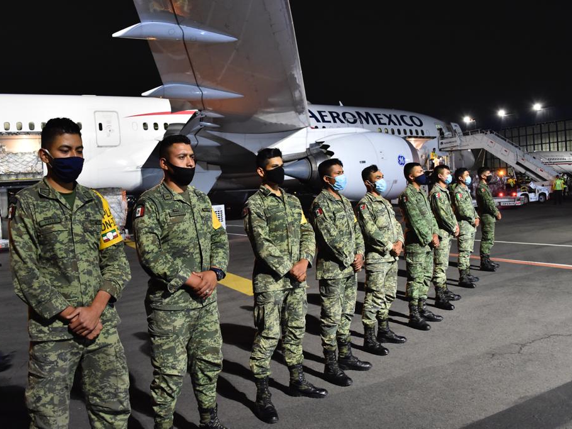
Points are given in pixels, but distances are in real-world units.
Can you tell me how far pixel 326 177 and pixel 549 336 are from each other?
2841 millimetres

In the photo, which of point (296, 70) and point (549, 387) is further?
point (296, 70)

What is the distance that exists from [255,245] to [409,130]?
1604 cm

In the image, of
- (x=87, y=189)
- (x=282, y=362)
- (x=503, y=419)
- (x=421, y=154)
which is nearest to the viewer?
(x=87, y=189)

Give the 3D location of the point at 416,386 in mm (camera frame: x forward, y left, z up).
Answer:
(3683, -1064, -1408)

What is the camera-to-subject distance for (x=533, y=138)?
6120 centimetres

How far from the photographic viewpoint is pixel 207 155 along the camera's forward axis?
11.3 m

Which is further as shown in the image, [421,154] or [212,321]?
[421,154]

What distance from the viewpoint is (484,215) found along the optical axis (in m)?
8.36

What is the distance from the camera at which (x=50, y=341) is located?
233 cm

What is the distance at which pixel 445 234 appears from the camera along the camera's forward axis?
6543 millimetres

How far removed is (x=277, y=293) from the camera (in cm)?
363

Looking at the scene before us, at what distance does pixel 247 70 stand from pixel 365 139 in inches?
150

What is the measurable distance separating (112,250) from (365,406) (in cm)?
219

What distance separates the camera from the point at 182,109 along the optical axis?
9.22 m

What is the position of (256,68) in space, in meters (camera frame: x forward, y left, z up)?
(8.91, 0.59, 2.91)

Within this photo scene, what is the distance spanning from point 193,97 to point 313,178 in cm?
355

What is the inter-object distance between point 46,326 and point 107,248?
0.54 m

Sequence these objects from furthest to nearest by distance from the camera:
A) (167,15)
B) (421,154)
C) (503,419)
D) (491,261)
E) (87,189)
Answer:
1. (421,154)
2. (491,261)
3. (167,15)
4. (503,419)
5. (87,189)

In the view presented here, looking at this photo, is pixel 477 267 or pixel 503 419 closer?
pixel 503 419

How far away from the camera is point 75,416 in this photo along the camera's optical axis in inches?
132

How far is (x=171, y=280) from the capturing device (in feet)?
9.35

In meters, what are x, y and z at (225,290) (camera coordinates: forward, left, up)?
(7.23, 0.98, -1.24)
